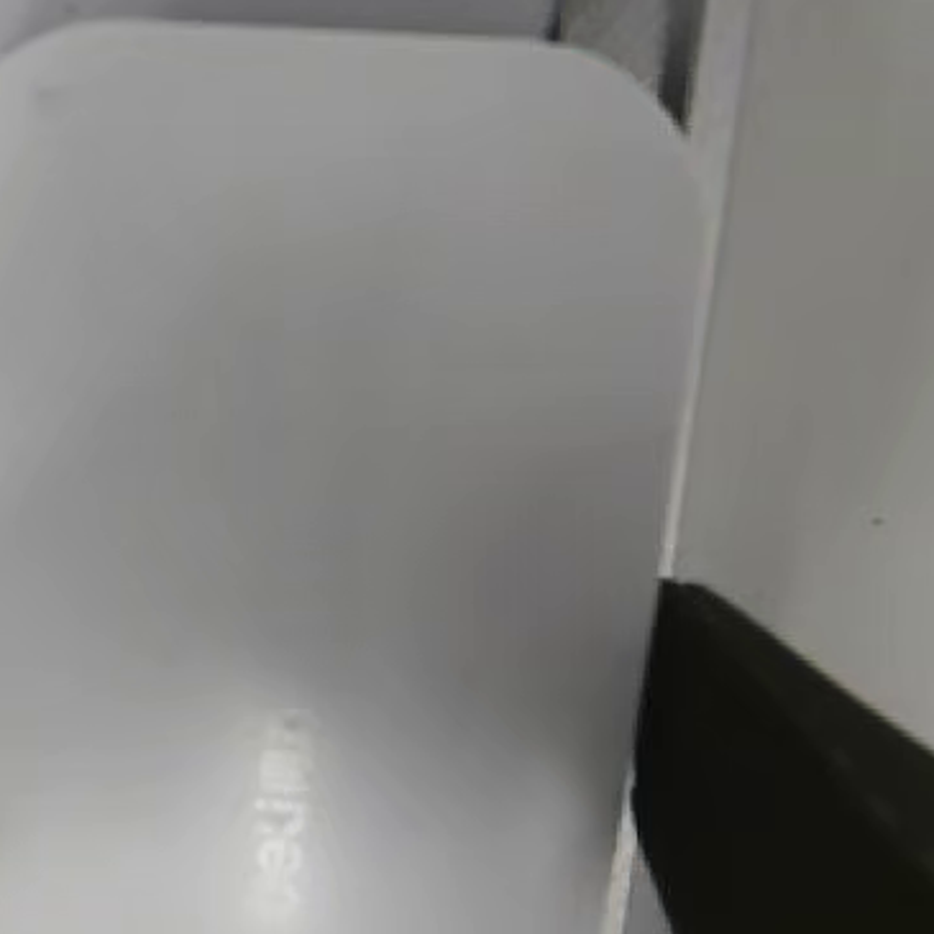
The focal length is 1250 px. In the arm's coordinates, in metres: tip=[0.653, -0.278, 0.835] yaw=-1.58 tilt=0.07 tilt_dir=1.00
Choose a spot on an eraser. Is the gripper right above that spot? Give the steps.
Eraser: pixel (300, 490)
Going straight down, the gripper lands at: (277, 680)
Offset right in the picture ≈ 0.002 m
Offset up in the picture ≈ 0.024 m
Picture right, in the arm's axes = (cos(yaw), sin(yaw)) = (cos(-1.58), sin(-1.58)) = (-0.009, -1.000)
Picture up, in the arm's axes = (-sin(yaw), cos(yaw)) = (1.000, -0.009)
Move = offset right × picture right + offset up × picture up = 0.002 × (-0.009, -1.000) + 0.024 × (1.000, -0.009) = (0.024, -0.002) m
Target = tip + move = (0.653, -0.278) + (0.024, -0.002) = (0.677, -0.280) m
Length of the move = √(0.024² + (-0.002)²) = 0.024 m
Lined up (within 0.02 m)? 0.024 ≥ 0.02, so no
